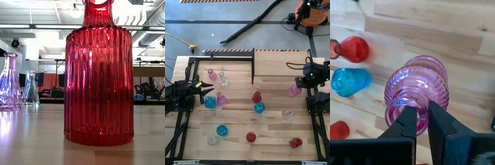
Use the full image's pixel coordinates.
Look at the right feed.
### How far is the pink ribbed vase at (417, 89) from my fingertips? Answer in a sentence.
The pink ribbed vase at (417, 89) is located 15 mm from the end effector's fingertips.

